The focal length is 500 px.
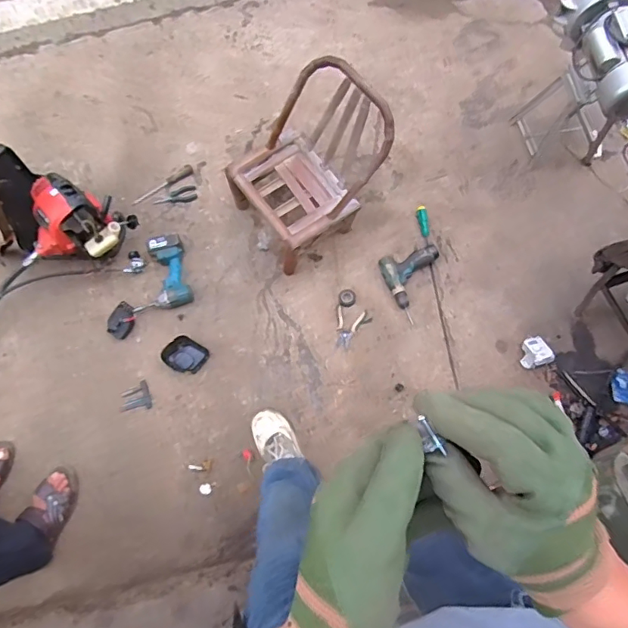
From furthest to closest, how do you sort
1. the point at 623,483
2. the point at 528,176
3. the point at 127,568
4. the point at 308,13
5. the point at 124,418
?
the point at 308,13 → the point at 528,176 → the point at 124,418 → the point at 127,568 → the point at 623,483

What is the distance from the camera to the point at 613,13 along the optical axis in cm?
140.6

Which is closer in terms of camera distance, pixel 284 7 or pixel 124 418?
pixel 124 418

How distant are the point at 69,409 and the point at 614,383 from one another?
1658 mm

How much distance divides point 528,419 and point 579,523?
5.7 centimetres

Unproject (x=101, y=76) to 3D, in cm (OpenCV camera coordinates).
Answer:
(-81.8, -91.1, 192.1)

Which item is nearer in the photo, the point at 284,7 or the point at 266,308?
the point at 266,308

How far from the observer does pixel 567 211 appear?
172.2cm

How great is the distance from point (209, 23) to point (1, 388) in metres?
1.562

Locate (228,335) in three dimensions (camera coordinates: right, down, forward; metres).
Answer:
(-0.272, 0.068, 1.585)

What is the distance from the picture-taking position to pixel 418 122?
1875mm

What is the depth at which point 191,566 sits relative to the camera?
4.396 feet

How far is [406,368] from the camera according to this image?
155.4cm

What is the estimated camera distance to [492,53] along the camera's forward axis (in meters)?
1.961

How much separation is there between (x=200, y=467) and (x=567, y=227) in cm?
142.4

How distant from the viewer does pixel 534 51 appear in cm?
201.4

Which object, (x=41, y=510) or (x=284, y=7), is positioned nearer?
(x=41, y=510)

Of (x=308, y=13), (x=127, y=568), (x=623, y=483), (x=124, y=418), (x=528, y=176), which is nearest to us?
(x=623, y=483)

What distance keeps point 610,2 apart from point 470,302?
93.6cm

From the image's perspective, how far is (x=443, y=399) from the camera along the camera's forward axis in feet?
0.977

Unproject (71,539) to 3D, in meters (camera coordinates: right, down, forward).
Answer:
(-0.656, 0.609, 1.353)

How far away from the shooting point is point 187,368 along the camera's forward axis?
154.8 cm

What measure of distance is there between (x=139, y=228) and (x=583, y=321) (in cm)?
146.6
